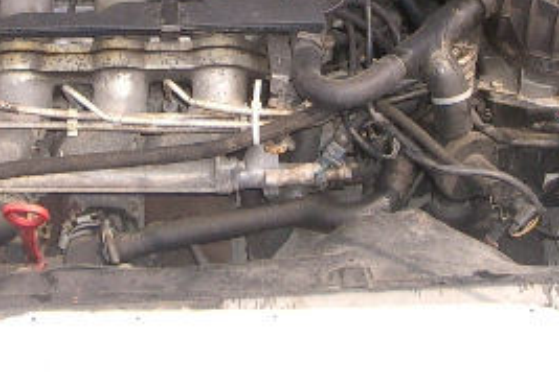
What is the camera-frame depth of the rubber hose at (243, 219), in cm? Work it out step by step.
Edge pixels: (105, 260), (415, 176)
True size across the line of sight ≈ 30.4 cm
Size in the image = √((415 − 105)² + (260 − 176)²) = 321 px
Focal length ≈ 1350 px
Distance = focal length × true size / size in the image = 1350 × 30.4 / 321 = 127.9 cm
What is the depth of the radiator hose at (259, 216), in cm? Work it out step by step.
Edge pixels: (108, 262), (416, 177)
True size across the line of sight ≈ 30.3 cm
Size in the image = √((416 − 108)² + (262 − 177)²) = 320 px
Distance = focal length × true size / size in the image = 1350 × 30.3 / 320 = 127.8 cm
